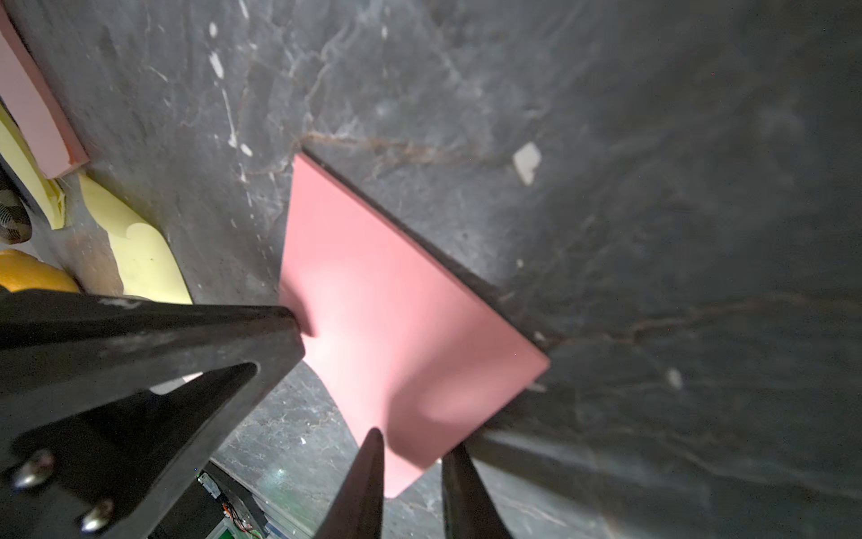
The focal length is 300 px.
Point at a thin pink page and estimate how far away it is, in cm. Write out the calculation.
Location: (420, 362)
Edge pixels: (288, 217), (471, 432)
Apparent size = sqrt((471 - 288)^2 + (432 - 217)^2) = 282 px
Real size: about 8.0 cm
Depth = focal length * real size / apparent size = 300 * 8.0 / 282 = 8.5 cm
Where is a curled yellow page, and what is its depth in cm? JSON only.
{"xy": [148, 268], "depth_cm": 17.7}
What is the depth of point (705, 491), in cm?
6.3
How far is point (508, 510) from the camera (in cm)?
10.1
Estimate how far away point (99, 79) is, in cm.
12.3
